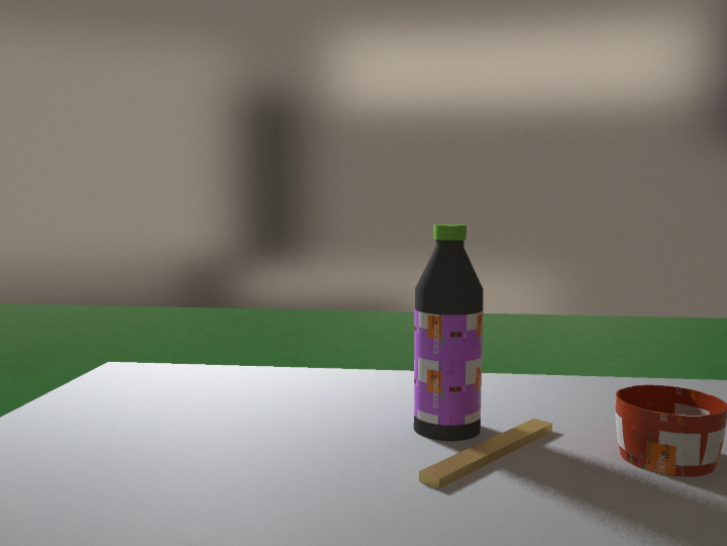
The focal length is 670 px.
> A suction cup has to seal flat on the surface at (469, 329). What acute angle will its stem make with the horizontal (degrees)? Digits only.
0
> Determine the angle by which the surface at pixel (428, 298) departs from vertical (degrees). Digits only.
0
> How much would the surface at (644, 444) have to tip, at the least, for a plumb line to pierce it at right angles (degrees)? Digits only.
84
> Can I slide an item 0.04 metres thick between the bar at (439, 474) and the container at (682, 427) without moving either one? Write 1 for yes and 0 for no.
1
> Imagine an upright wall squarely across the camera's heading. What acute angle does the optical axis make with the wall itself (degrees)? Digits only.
83
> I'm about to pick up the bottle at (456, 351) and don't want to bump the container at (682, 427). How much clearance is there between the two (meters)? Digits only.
0.12
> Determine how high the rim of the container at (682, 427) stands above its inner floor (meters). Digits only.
0.05
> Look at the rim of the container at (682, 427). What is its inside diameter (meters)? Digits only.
0.08
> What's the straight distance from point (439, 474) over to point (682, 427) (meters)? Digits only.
0.19
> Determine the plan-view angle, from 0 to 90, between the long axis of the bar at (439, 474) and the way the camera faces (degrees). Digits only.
44
